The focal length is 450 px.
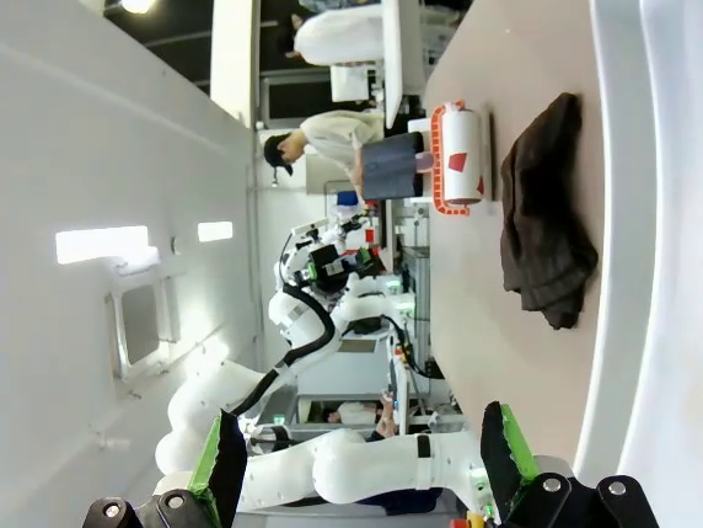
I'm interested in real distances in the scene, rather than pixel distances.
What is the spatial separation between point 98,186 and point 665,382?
9.520 ft

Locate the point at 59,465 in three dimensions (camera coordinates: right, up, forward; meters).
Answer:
(-1.536, -1.043, 1.839)

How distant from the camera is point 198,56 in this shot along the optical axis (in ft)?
18.524

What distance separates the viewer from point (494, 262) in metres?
0.520

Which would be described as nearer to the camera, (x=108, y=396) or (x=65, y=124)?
(x=65, y=124)

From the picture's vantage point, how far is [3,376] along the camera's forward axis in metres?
1.559

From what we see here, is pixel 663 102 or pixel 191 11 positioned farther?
pixel 191 11

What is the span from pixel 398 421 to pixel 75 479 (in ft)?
6.121

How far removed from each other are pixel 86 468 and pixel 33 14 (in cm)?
248.0

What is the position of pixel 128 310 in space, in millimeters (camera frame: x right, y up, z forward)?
(-1488, -301, 2743)

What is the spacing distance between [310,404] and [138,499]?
3.683 m

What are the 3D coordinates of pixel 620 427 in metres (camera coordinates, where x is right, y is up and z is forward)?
(0.153, -0.091, 0.211)

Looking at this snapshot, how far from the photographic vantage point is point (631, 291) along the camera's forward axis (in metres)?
0.206

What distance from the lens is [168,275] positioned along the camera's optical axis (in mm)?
3438

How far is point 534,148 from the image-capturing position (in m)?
0.317

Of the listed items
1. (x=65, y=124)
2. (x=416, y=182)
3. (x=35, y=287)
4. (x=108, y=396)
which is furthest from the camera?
(x=108, y=396)

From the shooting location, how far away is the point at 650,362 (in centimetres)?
19.9

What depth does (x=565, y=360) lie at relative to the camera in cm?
32.0

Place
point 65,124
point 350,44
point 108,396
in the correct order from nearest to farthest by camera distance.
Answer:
point 65,124 → point 108,396 → point 350,44

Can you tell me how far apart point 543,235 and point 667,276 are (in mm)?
130

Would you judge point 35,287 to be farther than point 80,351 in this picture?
No

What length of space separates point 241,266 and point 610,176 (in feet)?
17.801

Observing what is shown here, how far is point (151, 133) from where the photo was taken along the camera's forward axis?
316.8cm
